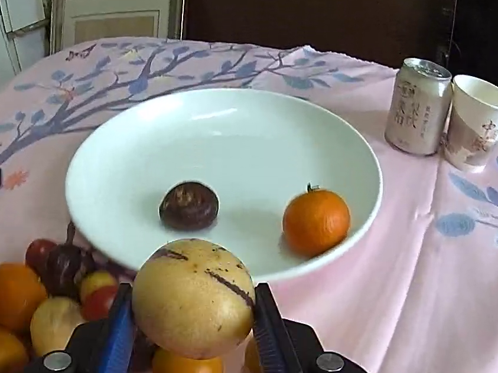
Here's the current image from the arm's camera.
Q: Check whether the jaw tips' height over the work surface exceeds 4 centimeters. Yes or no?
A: yes
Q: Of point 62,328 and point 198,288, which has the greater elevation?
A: point 198,288
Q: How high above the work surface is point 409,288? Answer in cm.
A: 0.0 centimeters
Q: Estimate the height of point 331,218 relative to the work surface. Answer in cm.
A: 4.1 centimeters
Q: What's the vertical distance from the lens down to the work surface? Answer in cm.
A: 20.0 centimeters
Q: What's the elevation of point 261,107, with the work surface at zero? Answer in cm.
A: 1.9 centimeters
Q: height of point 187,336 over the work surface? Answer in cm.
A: 10.6 centimeters
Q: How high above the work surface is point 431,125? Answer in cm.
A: 3.4 centimeters
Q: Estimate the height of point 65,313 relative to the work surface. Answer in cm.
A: 3.5 centimeters
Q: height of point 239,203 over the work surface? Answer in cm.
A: 0.0 centimeters
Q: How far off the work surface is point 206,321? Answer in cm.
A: 10.9 centimeters
